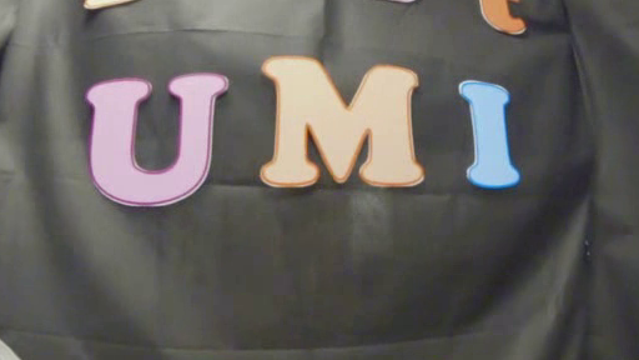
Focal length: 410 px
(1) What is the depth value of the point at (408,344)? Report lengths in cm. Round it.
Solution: 74 cm
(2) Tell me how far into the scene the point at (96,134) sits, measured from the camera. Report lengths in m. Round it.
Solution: 0.73 m
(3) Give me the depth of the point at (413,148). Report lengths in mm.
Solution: 825 mm
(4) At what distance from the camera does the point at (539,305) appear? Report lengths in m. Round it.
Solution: 0.82 m
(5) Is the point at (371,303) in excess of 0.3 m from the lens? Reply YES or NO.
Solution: YES
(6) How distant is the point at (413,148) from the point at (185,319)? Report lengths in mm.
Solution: 590 mm
